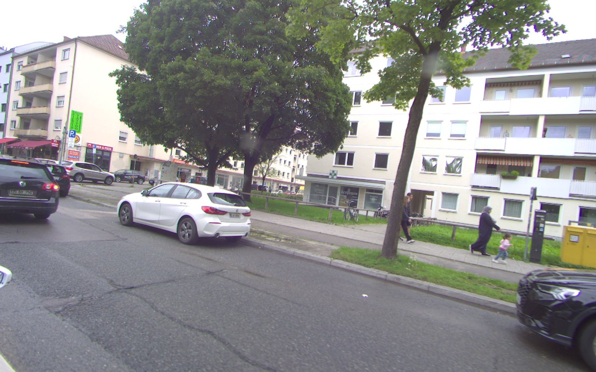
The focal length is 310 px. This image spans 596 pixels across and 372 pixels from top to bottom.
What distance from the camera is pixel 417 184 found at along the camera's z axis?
26.9 meters

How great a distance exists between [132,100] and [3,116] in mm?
42935

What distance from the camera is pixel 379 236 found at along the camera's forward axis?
12025 millimetres

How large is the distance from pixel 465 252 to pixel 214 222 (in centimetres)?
860

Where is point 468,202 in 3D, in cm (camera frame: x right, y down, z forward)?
(1376, 64, 2492)

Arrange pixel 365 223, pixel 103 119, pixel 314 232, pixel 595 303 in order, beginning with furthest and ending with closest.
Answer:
pixel 103 119, pixel 365 223, pixel 314 232, pixel 595 303

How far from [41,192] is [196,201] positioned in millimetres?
3221

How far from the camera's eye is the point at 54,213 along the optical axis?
22.7ft

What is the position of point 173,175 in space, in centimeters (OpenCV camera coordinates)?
(-967, -138, 2350)

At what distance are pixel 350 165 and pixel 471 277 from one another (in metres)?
23.4

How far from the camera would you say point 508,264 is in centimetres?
921

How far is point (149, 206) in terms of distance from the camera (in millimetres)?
8236

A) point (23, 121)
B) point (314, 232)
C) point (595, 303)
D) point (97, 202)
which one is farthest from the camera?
point (23, 121)

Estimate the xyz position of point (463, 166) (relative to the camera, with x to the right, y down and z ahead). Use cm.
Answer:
(1352, -221, 2527)

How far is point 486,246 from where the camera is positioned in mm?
10341

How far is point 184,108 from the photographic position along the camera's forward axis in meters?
16.9

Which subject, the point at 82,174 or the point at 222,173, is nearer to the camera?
the point at 82,174

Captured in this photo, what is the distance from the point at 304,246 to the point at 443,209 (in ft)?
69.3

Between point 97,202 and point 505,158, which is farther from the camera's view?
point 505,158

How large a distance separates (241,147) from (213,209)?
37.3 ft

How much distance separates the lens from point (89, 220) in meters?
8.77

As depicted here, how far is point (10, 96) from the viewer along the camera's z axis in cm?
4461

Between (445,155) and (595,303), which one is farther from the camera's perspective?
(445,155)
